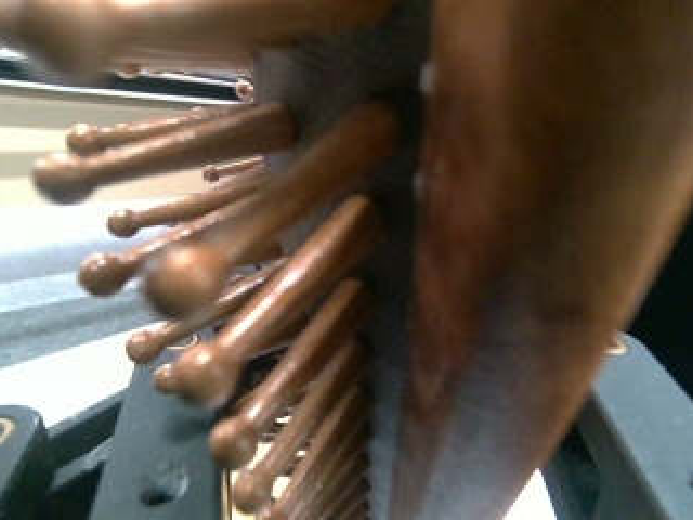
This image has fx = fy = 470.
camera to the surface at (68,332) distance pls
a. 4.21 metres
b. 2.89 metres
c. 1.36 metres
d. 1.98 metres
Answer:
c
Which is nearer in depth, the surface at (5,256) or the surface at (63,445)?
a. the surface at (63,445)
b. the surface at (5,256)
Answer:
a
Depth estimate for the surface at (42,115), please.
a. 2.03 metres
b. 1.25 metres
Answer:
b
